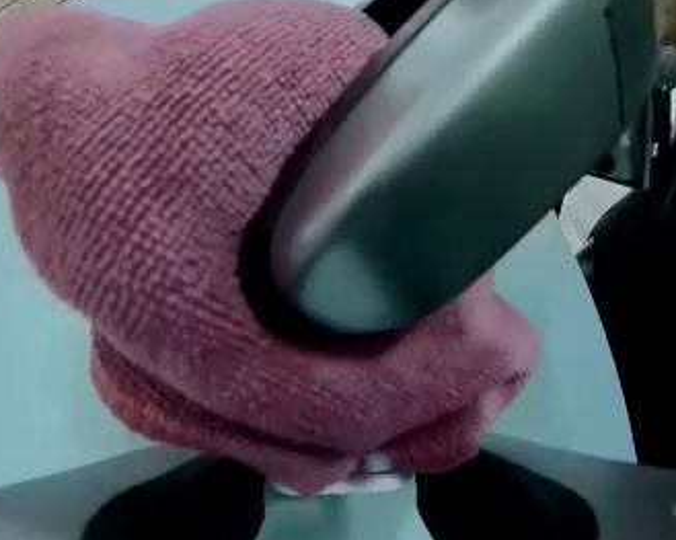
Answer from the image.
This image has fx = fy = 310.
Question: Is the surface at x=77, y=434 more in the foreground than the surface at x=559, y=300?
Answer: yes

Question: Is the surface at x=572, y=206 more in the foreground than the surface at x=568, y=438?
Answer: no

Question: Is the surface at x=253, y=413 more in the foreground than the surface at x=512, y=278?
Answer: yes

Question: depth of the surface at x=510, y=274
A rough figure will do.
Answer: 15 centimeters

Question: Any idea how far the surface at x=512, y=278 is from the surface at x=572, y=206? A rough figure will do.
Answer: 176 centimeters

